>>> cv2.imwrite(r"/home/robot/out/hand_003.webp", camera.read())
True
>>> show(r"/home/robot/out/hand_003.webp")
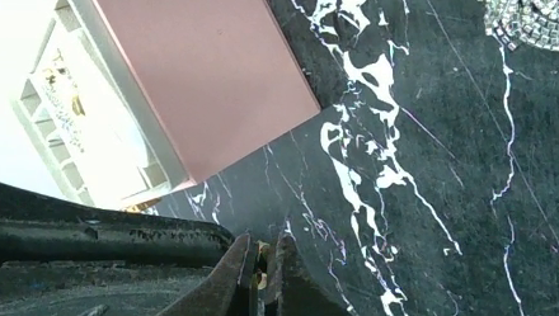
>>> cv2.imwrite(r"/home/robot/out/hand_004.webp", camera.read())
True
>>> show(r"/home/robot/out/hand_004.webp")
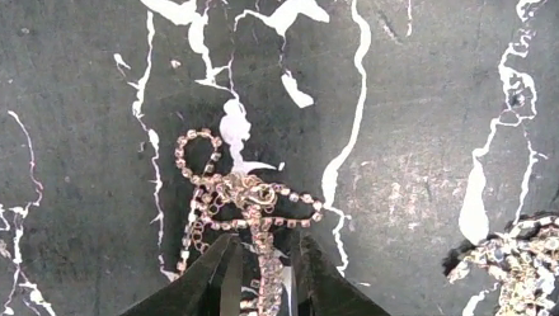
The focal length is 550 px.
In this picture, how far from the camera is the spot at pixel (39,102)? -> Maybe 153 mm.
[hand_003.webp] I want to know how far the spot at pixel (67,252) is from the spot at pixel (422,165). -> Best guess: 152 mm.
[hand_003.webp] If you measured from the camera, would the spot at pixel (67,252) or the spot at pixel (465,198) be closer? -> The spot at pixel (67,252).
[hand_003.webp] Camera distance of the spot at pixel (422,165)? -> Estimated at 241 mm.
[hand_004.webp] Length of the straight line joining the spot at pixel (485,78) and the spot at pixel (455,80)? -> It's about 8 mm.
